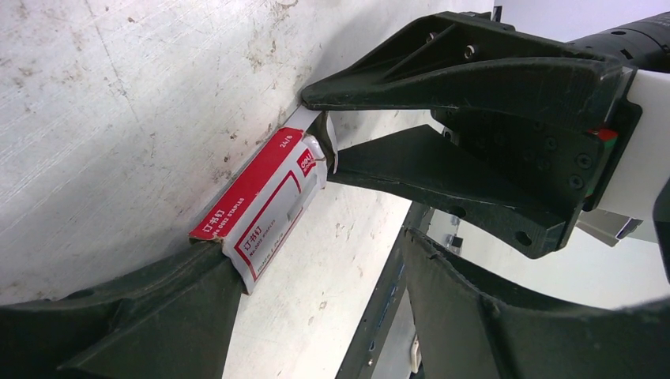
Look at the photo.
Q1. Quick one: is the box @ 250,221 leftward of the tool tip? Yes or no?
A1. Yes.

